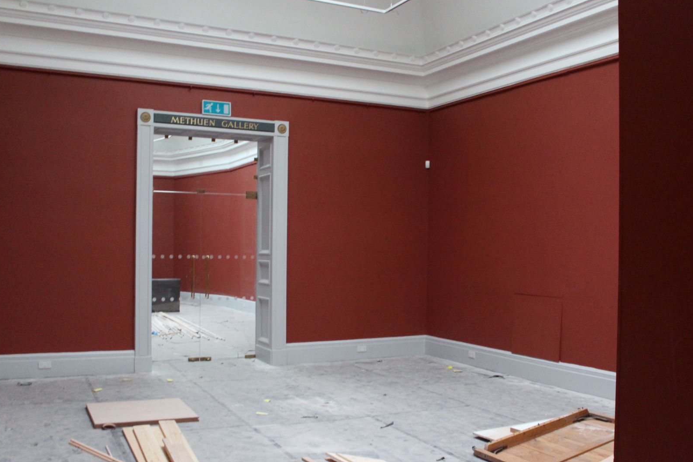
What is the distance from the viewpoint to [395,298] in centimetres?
977

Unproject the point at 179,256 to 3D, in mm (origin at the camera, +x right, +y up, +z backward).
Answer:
(-2393, -367, -9614)

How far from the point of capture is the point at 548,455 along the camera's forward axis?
4961 millimetres

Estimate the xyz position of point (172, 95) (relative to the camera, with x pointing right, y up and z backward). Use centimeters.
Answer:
(-220, 172, -853)

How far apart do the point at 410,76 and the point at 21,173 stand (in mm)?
5277

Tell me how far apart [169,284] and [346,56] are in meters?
4.12

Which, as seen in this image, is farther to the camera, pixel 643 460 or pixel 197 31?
pixel 197 31

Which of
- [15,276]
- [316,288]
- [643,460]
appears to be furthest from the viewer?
[316,288]

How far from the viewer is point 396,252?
980 centimetres

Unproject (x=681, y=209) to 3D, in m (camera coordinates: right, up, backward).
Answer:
(1.13, 0.07, -2.24)

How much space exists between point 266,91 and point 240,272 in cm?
301

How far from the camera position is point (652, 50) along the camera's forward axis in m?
2.38

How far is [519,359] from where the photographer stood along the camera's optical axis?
8.14m

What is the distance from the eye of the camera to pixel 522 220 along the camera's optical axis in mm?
8241

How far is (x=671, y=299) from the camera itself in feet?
7.41

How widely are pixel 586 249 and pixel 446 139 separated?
299cm

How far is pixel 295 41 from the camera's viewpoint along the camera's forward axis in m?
8.76

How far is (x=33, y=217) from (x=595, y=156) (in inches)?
252

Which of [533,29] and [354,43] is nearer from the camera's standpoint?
[533,29]

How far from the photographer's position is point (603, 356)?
7.08 metres

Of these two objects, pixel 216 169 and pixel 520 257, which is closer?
pixel 520 257

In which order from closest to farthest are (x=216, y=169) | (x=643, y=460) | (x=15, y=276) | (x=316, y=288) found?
(x=643, y=460)
(x=15, y=276)
(x=316, y=288)
(x=216, y=169)

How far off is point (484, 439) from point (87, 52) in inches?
247
